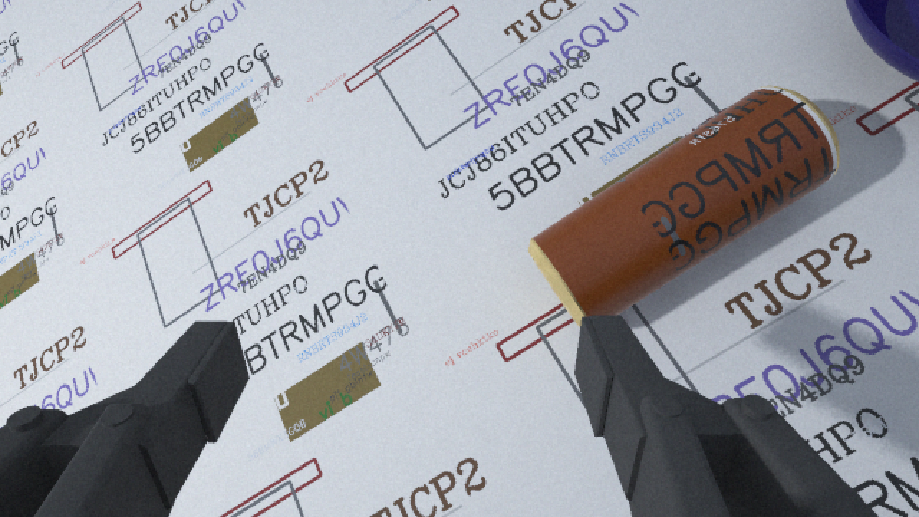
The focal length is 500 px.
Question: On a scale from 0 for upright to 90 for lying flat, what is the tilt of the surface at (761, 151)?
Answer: 78°

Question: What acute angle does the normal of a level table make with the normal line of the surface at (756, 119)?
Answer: 17°

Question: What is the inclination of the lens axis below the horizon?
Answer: 67°

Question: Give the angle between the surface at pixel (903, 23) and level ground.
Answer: 0°

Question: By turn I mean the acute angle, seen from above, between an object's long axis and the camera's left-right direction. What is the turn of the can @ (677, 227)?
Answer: 30°

